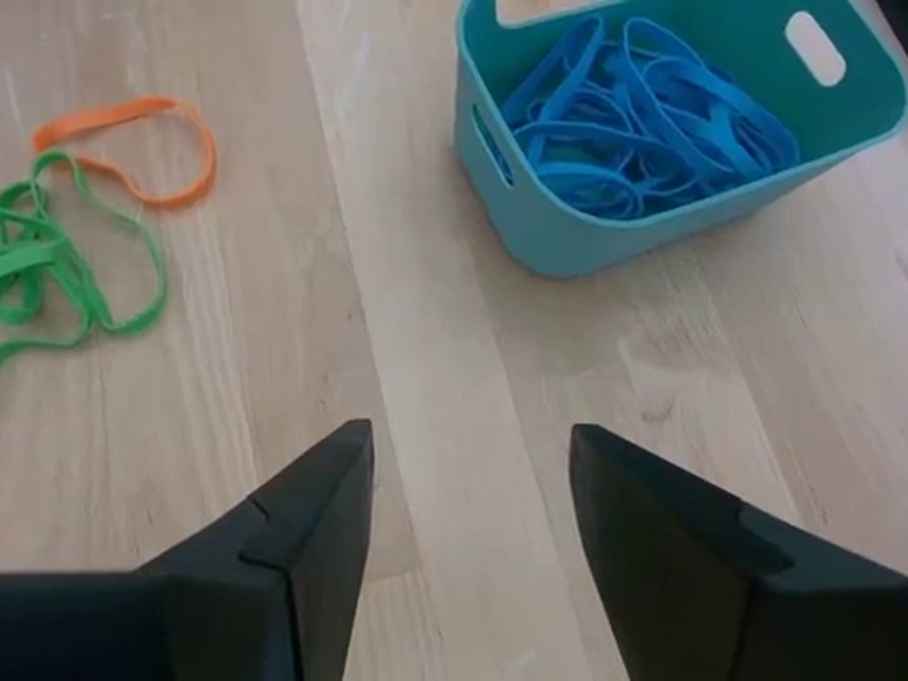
Q: If the gripper moves 30 cm in the direction it points, is it still short of the teal basket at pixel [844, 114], or not? Yes or no?
A: No
Q: how much do we translate the arm in the plane normal to the approach direction to target the teal basket
A: 15 cm to the right / 6 cm up
